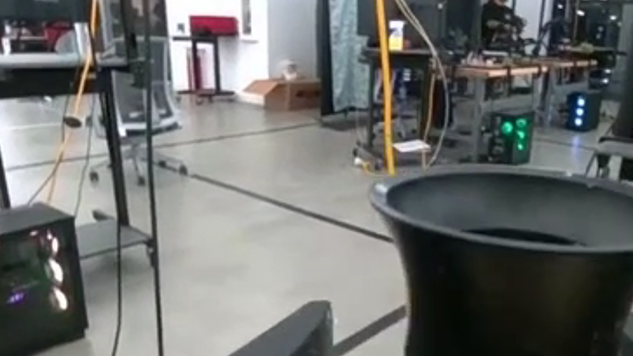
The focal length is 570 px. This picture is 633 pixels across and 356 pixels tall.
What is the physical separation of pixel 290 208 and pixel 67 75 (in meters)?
1.647

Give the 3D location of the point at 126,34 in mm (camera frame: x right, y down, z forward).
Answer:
(-805, -613, 2614)

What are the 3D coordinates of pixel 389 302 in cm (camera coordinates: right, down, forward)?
(33.5, 56.7, 251.5)

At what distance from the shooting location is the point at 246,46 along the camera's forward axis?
6.680m

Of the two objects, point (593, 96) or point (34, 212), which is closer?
point (34, 212)

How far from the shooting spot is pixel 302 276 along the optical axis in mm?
2782

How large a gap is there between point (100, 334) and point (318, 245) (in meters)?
1.256

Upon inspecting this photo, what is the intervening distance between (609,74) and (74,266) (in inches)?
194.55

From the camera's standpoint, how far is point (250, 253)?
305.1cm

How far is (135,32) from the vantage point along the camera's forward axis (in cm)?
275.8

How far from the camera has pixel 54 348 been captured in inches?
86.15

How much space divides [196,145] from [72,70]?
114.13 inches

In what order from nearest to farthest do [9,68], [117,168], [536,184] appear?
[536,184], [9,68], [117,168]

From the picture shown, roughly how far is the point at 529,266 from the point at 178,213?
3727 mm

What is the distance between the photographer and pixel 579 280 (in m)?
0.062

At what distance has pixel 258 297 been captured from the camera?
257.9 cm

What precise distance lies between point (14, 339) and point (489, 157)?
3.796 meters

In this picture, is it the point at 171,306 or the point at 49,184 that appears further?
the point at 49,184

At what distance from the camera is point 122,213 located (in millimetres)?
3046

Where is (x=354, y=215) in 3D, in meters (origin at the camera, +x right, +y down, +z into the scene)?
(0.254, 0.244, 3.613)

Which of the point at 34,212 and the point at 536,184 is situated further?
the point at 34,212

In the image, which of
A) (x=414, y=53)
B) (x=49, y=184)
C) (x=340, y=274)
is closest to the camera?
(x=340, y=274)

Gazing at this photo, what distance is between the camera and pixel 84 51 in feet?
8.537
